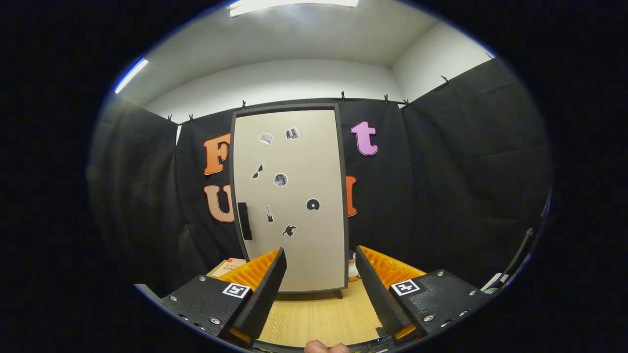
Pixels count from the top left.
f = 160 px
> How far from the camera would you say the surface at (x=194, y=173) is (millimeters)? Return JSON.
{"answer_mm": 986}
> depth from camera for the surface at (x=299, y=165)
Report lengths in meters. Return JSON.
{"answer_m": 0.503}
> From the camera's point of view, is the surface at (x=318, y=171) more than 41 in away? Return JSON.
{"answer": false}
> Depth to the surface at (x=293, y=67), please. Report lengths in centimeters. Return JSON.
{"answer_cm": 127.3}
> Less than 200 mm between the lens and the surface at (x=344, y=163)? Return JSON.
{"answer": false}
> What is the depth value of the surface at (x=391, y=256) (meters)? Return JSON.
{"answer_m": 1.099}
